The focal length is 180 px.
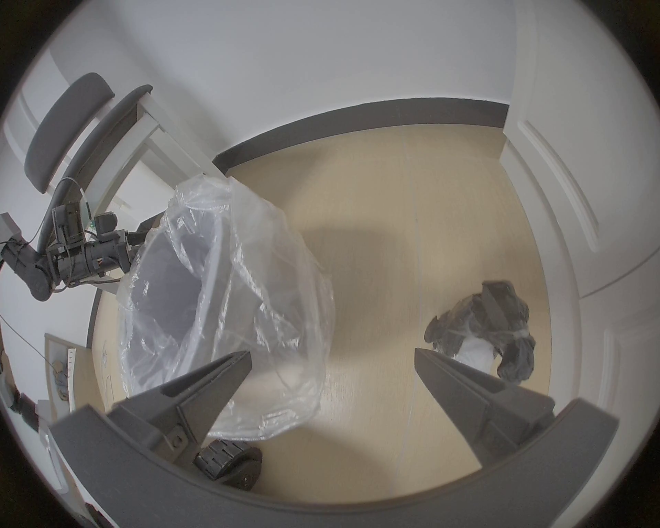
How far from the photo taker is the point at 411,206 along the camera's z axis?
1.167 ft

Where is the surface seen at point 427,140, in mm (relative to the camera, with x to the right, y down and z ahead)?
(289, -372, 424)

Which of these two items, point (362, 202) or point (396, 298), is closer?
point (396, 298)

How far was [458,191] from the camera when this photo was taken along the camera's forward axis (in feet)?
1.087

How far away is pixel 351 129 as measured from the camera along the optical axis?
540mm

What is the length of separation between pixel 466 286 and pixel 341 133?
2.058ft

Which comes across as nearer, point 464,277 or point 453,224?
point 464,277

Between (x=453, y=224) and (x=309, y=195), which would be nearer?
(x=453, y=224)

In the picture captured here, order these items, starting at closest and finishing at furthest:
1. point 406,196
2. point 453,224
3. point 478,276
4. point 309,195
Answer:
point 478,276 → point 453,224 → point 406,196 → point 309,195

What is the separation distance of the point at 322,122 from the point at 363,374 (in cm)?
73.8

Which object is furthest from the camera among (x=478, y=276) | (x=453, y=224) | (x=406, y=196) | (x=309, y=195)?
(x=309, y=195)

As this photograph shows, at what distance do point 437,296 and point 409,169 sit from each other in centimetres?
32.3

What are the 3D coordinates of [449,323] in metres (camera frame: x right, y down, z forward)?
(0.141, 0.070, 0.182)

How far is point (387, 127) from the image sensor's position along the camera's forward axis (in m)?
0.503

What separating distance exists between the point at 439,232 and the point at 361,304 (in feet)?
0.682

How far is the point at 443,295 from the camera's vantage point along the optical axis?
267 millimetres

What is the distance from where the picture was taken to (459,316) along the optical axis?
0.171m

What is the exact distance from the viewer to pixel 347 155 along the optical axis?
0.494 metres

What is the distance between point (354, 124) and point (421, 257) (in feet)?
1.727

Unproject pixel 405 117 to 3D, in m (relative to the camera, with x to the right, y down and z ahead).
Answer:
(0.247, -0.485, 0.455)

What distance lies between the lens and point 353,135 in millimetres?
535

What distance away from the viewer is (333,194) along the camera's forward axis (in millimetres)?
439

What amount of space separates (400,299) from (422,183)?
28.2 centimetres
